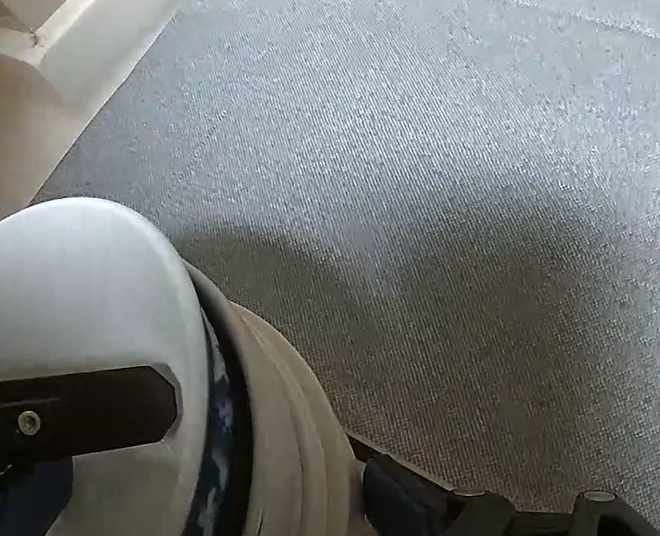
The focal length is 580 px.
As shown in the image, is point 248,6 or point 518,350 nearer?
point 518,350

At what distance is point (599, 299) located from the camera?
15.2cm

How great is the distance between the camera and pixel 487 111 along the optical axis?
192mm

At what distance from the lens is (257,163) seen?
20.8 centimetres

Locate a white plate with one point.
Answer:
(65,344)

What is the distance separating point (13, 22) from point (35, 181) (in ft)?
0.255

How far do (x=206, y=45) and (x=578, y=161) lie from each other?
0.164 metres

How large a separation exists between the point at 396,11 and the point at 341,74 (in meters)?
0.040

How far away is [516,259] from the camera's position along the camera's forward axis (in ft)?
0.540

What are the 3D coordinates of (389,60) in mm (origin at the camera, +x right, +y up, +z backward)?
(25, 78, -213)

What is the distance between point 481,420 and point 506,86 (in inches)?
4.54

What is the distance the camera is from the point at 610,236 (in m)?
0.160

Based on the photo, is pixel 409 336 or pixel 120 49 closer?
pixel 409 336

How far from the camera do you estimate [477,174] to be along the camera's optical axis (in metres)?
0.181

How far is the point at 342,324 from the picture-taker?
0.555 ft

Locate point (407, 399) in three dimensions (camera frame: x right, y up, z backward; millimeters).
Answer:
(21, -34, -153)

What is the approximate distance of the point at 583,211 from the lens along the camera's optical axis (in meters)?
0.166

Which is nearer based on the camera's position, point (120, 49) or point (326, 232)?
point (326, 232)

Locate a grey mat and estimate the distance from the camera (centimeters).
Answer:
[498,148], 18.4 centimeters
